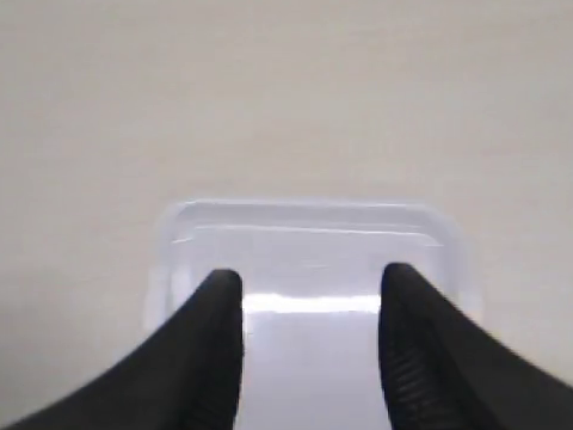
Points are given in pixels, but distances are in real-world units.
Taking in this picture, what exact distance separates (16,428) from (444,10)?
1.313 ft

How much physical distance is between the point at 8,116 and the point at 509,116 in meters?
0.36

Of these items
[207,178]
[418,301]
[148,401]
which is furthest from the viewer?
[207,178]

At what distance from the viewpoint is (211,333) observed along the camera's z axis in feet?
0.29

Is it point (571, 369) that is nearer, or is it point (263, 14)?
point (571, 369)

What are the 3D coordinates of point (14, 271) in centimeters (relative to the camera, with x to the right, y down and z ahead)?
(-18.8, 3.9, 41.6)

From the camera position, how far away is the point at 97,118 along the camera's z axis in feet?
1.41

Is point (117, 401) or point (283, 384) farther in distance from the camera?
point (283, 384)

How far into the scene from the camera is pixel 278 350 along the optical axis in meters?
0.37

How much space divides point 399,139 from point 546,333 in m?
0.14

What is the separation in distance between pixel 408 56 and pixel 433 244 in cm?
13.2

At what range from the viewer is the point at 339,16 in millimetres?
415

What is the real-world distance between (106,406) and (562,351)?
1.061 feet

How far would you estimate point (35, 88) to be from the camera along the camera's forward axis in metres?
0.45

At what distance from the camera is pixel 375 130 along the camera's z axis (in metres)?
0.39

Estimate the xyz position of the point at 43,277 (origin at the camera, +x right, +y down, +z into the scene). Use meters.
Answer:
(-0.166, 0.042, 0.410)

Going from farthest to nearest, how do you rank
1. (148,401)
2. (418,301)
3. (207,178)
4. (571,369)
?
(207,178) > (571,369) > (418,301) > (148,401)

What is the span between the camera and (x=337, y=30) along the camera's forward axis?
16.23 inches

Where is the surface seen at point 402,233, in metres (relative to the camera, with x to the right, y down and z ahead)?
(0.072, 0.011, 0.367)

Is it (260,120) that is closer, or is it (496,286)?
(496,286)

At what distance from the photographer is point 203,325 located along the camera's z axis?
0.302 feet

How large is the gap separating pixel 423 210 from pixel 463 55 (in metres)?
0.12

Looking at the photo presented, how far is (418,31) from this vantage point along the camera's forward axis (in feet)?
1.32
